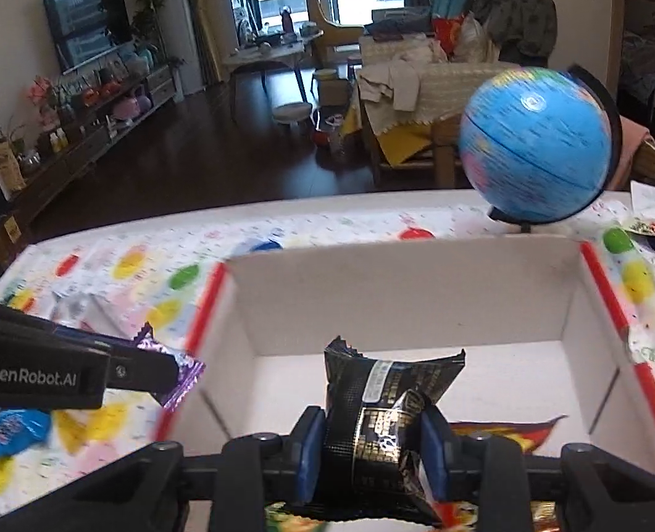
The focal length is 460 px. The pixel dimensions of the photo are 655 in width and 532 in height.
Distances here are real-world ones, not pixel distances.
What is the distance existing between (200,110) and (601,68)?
10.608 feet

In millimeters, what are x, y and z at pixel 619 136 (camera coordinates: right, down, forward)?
(255, -123, 339)

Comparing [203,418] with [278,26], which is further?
[278,26]

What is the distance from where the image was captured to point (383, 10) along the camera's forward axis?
413.7 cm

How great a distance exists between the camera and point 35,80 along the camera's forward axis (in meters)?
2.651

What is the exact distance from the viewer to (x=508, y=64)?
5.748ft

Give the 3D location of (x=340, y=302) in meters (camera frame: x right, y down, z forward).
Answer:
(0.010, 0.029, 0.363)

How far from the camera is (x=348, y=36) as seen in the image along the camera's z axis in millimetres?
4114

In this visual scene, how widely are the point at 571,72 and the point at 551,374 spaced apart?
0.259m

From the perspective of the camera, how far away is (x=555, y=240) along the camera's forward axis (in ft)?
1.010

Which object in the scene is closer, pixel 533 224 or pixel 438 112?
pixel 533 224

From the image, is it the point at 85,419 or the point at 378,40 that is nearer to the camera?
the point at 85,419

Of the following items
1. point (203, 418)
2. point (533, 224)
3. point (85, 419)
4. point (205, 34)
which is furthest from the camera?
point (205, 34)

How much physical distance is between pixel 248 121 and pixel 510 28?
2.154 m

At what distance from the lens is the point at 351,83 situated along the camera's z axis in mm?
2942

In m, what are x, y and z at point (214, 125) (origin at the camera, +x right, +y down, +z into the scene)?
(-0.887, -1.095, 3.401)

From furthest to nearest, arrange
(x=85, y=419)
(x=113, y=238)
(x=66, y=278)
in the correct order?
(x=113, y=238) > (x=66, y=278) > (x=85, y=419)

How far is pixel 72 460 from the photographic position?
0.340 meters

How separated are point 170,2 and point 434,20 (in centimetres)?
291.3

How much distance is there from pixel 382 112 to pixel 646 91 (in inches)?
83.67

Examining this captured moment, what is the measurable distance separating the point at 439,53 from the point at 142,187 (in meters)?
1.867

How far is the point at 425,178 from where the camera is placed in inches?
82.51

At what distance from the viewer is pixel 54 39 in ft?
9.174
